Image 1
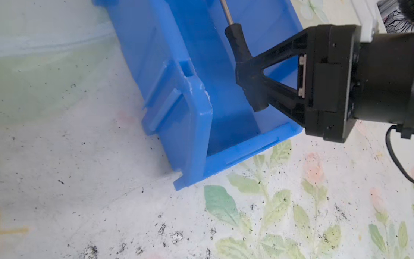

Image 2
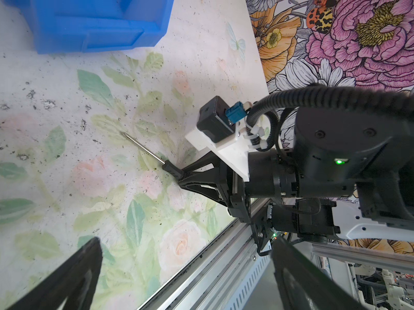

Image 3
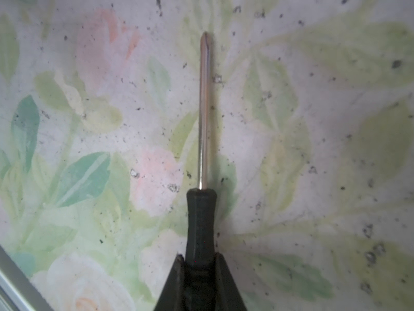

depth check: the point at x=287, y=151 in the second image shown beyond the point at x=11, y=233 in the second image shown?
Yes.

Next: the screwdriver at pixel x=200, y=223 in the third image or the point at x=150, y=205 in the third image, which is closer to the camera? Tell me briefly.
I'd say the screwdriver at pixel x=200, y=223 in the third image.

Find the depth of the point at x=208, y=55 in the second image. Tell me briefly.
It's roughly 40.8 centimeters from the lens.

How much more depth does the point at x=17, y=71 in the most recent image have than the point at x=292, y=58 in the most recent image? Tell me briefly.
About 2.4 centimeters further away.

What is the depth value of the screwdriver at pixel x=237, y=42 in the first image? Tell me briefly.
Roughly 22.1 centimeters.

